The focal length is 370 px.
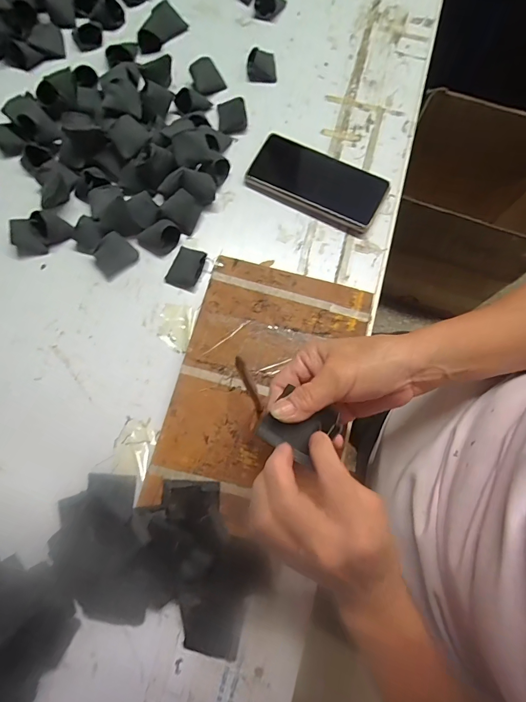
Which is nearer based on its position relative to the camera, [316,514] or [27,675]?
[316,514]

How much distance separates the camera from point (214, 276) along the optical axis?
0.411m

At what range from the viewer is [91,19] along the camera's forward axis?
511 mm

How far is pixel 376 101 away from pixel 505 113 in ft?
1.932

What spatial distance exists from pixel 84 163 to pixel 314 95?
0.307 metres

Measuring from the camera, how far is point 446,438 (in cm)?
31.5

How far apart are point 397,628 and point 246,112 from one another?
1.796ft

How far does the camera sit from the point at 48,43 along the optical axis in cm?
49.6

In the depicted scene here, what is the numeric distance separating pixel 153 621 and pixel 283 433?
0.229m

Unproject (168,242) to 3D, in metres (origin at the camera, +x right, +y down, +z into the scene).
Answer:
(-0.108, -0.125, 0.426)

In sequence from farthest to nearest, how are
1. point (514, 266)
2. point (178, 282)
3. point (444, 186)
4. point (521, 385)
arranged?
point (444, 186)
point (514, 266)
point (178, 282)
point (521, 385)

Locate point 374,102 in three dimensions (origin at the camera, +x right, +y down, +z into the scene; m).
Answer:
(0.147, -0.326, 0.489)

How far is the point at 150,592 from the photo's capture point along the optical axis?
0.332 metres

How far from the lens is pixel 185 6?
1.776 ft

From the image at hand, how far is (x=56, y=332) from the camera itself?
409 millimetres

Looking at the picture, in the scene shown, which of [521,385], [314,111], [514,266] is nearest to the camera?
[521,385]

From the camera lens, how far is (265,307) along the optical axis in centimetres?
40.2

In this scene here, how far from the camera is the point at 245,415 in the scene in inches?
14.71

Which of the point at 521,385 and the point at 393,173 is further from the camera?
the point at 393,173

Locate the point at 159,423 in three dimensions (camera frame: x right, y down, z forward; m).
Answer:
(-0.106, 0.074, 0.381)

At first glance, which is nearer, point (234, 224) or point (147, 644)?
point (147, 644)

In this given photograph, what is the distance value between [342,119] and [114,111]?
11.05 inches

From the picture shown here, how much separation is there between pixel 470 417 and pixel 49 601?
39.9cm
